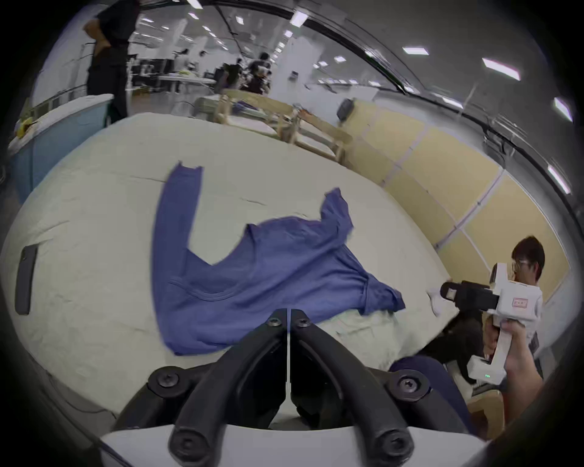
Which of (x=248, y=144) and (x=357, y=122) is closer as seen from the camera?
(x=248, y=144)

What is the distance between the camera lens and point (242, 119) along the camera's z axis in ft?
4.13

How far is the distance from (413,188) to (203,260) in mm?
1892

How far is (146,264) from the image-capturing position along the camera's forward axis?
21.6 cm

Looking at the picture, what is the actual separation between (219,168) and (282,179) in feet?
0.74

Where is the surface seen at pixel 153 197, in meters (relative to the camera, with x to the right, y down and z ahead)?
(-0.315, -0.083, 0.304)

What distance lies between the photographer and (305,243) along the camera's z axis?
410mm

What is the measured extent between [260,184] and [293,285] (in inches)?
13.27

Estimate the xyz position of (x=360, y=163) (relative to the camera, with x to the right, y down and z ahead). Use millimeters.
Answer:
(981, -1020, 2225)

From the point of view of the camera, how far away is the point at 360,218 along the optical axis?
0.67 m

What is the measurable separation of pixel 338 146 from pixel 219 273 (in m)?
1.89

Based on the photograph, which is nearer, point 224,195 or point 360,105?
point 224,195

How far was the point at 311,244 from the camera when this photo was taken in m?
0.41

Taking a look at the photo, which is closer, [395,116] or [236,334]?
[236,334]

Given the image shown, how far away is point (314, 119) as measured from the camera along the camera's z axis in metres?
1.25

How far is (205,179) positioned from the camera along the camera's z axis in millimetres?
424

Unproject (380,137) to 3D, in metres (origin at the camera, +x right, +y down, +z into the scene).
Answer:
(1.210, -1.331, 1.926)

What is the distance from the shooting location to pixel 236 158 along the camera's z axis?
58.3 cm

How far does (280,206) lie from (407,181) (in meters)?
1.70

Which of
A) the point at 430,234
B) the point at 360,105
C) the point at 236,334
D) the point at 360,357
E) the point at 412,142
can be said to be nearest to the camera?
the point at 236,334

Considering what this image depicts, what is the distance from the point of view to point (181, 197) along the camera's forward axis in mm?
342

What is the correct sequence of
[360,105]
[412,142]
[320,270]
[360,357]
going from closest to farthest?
[360,357] → [320,270] → [412,142] → [360,105]

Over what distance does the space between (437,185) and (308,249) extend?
1.62m
